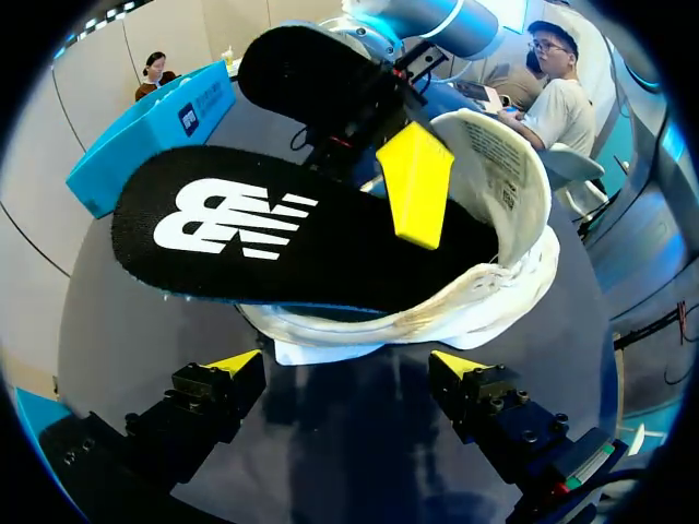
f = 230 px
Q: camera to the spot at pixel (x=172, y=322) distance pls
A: 7.2 inches
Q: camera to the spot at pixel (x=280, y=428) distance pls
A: 5.7 inches
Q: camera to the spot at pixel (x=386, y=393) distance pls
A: 6.3 inches
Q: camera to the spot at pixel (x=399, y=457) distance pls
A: 5.2 inches
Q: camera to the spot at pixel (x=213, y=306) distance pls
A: 7.6 inches
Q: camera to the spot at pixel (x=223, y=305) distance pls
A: 7.7 inches
